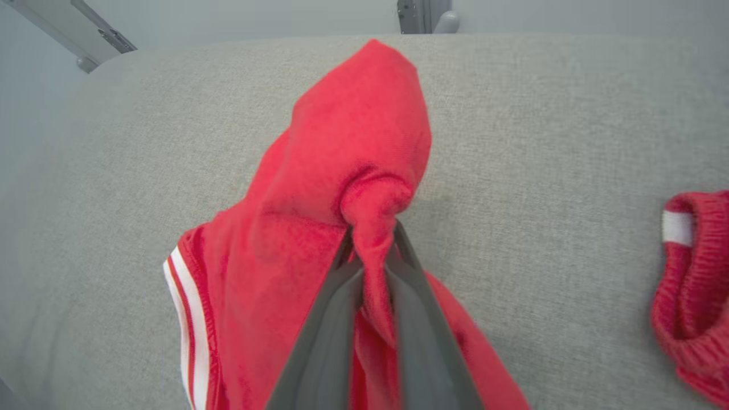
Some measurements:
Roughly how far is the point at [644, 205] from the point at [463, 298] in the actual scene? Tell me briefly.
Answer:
Best guess: 126 millimeters.
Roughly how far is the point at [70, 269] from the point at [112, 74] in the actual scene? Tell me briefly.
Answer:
Best guess: 321 millimeters.
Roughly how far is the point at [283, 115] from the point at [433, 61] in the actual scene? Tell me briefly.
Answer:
Best guess: 151 millimeters.
